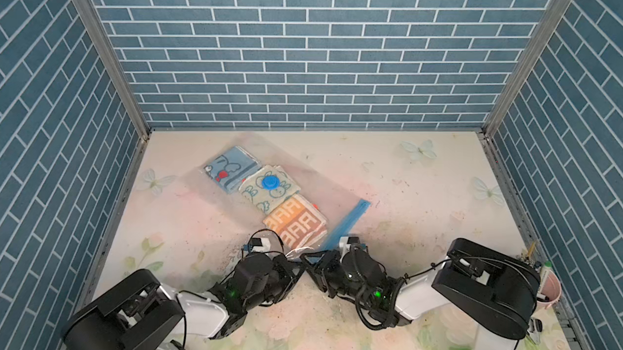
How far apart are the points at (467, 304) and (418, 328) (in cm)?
38.9
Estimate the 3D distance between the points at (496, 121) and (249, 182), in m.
0.867
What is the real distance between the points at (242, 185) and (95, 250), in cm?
43.5
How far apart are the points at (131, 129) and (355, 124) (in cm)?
75.8
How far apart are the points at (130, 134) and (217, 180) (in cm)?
37.7
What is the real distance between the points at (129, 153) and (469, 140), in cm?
113.8
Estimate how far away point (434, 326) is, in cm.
84.2
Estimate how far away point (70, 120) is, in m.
0.883
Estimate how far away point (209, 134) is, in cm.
123.9
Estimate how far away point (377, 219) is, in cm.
101.6
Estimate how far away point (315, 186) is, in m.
1.095
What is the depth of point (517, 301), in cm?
48.4
